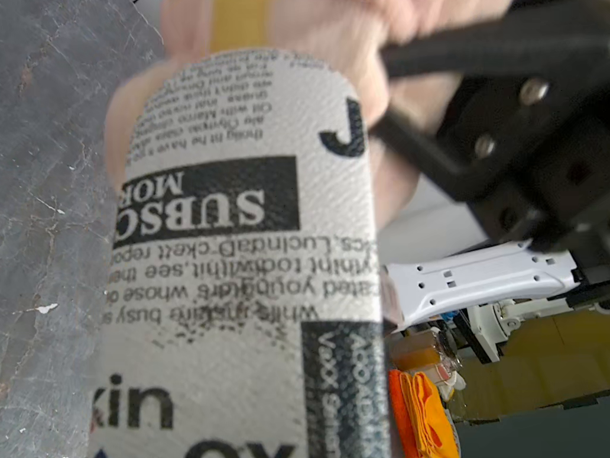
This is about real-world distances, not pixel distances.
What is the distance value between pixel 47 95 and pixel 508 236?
15.61 inches

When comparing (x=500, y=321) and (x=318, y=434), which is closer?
(x=318, y=434)

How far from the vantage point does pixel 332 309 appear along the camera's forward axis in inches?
3.13

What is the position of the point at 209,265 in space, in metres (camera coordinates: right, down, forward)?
(-0.020, 0.007, 0.080)

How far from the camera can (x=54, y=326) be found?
27.4 centimetres

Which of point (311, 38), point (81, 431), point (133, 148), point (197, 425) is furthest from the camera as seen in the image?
point (81, 431)

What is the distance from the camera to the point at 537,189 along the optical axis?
0.159 metres

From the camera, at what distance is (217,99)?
95 millimetres

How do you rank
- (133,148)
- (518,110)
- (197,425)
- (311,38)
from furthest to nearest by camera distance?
1. (518,110)
2. (311,38)
3. (133,148)
4. (197,425)

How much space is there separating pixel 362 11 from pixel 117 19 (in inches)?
19.87

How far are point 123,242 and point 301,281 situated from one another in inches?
1.65

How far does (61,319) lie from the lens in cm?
28.0

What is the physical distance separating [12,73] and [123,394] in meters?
0.385

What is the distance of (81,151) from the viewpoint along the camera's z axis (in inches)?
14.26

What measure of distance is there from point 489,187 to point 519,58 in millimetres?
47

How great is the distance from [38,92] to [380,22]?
0.363 meters

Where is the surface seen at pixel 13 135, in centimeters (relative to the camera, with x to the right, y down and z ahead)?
(-25.1, -7.6, 30.7)

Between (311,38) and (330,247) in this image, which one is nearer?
(330,247)

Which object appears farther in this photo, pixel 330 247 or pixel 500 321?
pixel 500 321

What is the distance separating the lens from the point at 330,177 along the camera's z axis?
3.53 inches

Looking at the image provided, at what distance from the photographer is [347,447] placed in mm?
72

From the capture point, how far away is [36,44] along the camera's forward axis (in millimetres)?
367

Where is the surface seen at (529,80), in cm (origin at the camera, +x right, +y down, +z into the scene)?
(6.8, -4.3, 14.1)
